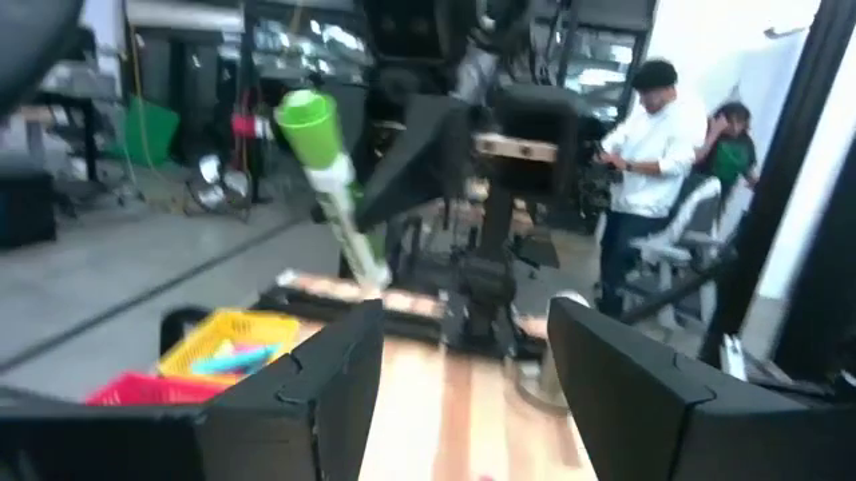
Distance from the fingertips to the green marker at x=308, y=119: 9.6 centimetres.
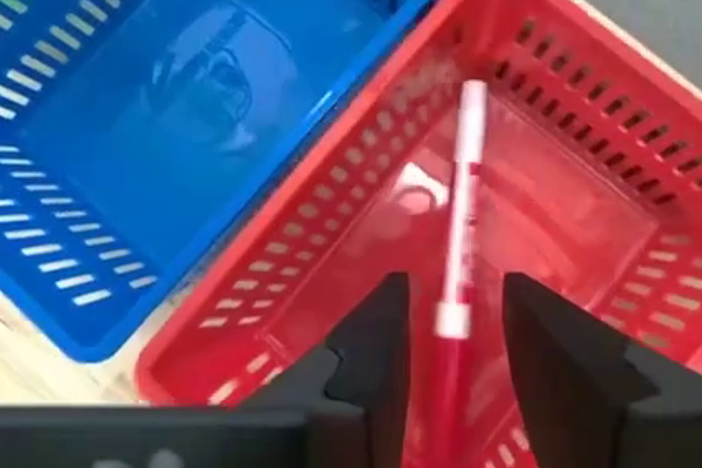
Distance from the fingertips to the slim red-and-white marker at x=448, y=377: 8.1 centimetres.
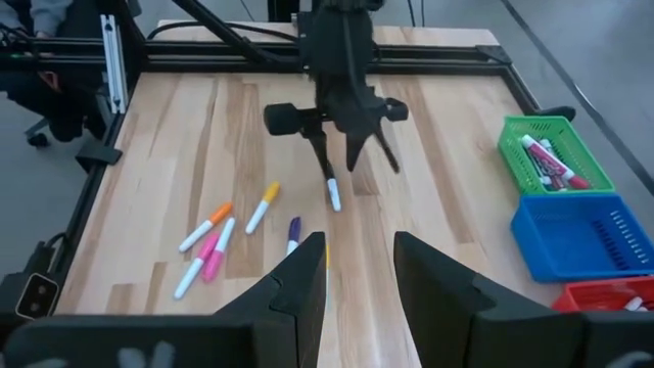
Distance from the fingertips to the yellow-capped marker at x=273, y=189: 38.1 centimetres.
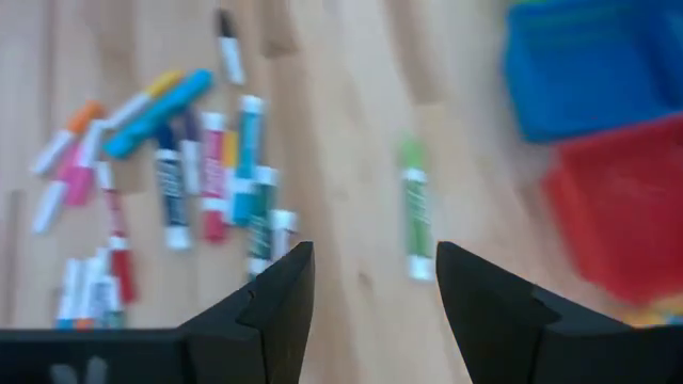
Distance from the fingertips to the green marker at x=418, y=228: 20.0 centimetres.
